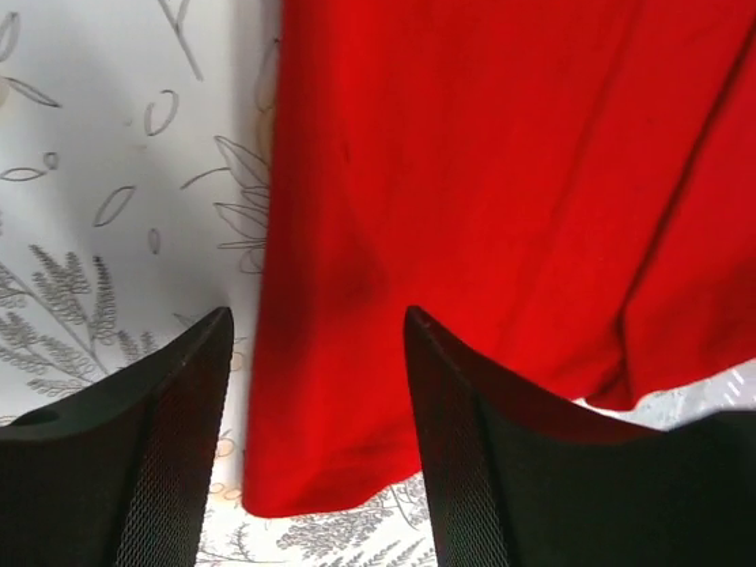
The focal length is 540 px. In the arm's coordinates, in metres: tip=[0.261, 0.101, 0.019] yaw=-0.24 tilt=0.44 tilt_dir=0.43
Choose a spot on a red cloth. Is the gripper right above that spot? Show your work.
Red cloth: pixel (516, 132)
Where the gripper would land: (312, 307)
Error right in the picture ≈ 0.060 m
Error up in the picture ≈ 0.044 m
Picture right, in the arm's axes = (cos(yaw), sin(yaw)) = (cos(-0.24), sin(-0.24)) = (0.971, -0.238)
Picture up, in the arm's axes = (-sin(yaw), cos(yaw)) = (0.238, 0.971)
Move = error right * picture right + error up * picture up = 0.060 * (0.971, -0.238) + 0.044 * (0.238, 0.971) = (0.069, 0.028) m
Goal = tip + move = (0.261, 0.101) + (0.069, 0.028) = (0.330, 0.129) m
Length of the move = sqrt(0.069^2 + 0.028^2) = 0.074 m
Lined up (within 0.02 m)? 0.074 >= 0.02, so no
